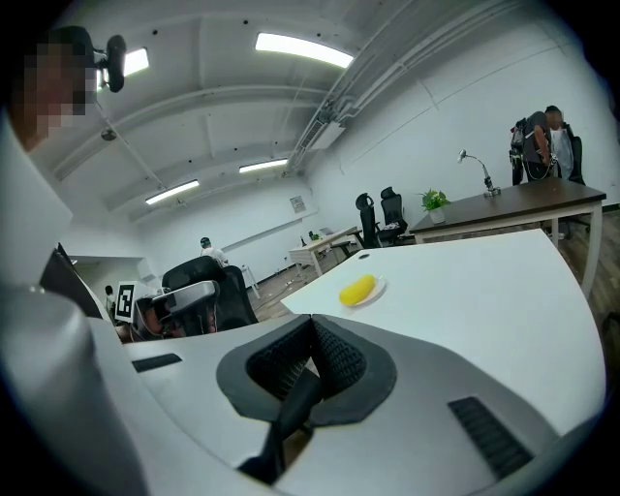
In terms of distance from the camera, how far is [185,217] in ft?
11.633

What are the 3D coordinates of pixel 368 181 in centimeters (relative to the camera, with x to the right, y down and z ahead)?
(136.3, -147.4, 315.8)

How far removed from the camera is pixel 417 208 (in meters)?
2.449

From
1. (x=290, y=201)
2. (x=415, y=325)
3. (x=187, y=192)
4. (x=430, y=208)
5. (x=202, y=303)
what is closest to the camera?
(x=202, y=303)

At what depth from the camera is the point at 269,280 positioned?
4350 mm

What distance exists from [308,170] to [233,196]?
270.3cm

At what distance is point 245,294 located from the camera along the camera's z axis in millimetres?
797

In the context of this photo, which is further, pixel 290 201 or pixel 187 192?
pixel 290 201

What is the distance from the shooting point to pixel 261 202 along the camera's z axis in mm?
4555

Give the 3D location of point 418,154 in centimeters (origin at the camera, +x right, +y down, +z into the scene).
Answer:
(190.4, -157.9, 198.3)

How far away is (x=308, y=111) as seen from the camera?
2.610m

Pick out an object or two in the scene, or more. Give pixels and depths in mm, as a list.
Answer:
- plate (378, 288): 427 mm
- corn cob (356, 290): 422 mm

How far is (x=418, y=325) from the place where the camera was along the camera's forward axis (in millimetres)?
238

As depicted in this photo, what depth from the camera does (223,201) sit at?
405.3 cm

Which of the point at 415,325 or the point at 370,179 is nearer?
the point at 415,325

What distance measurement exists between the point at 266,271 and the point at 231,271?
390.0 cm

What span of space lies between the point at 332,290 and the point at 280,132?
367.3 centimetres

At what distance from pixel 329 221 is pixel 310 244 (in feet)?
8.963
